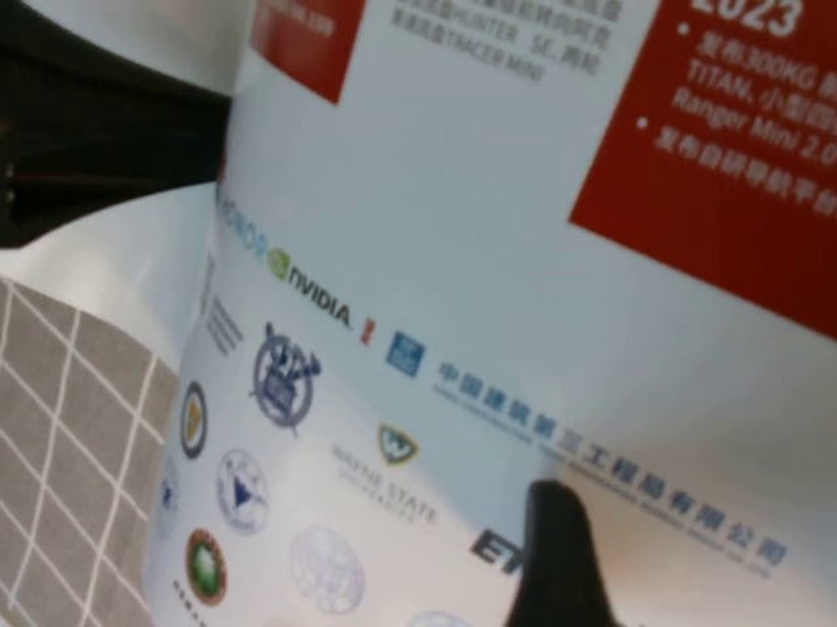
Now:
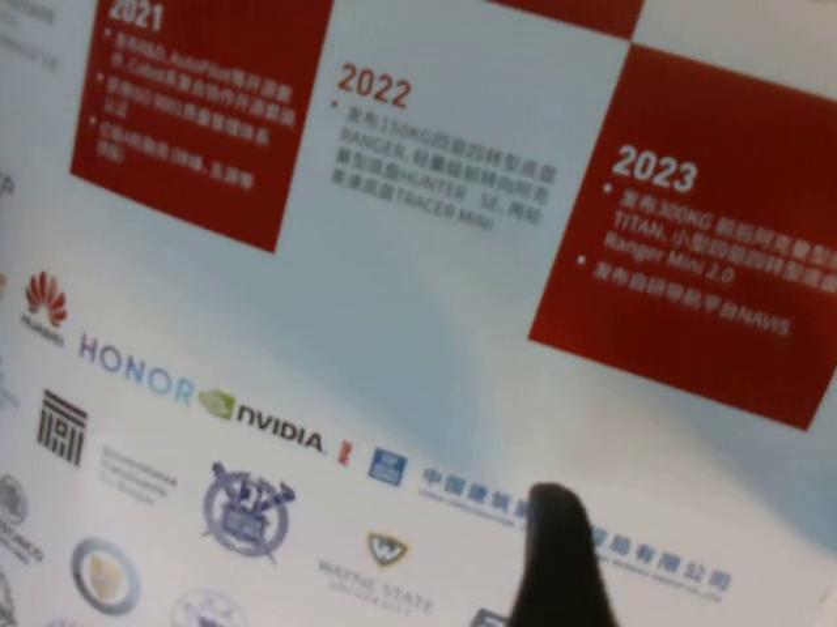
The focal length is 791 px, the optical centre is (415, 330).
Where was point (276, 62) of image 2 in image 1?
out of view
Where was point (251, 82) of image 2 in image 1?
out of view
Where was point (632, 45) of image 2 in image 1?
out of view
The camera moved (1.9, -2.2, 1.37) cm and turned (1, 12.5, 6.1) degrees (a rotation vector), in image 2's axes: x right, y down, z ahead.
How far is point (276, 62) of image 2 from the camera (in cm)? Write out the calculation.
In image 1: out of view, so can't triangulate
Depth ≈ 15.3 cm
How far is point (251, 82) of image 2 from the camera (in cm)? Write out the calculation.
In image 1: out of view, so can't triangulate
Depth ≈ 15.5 cm
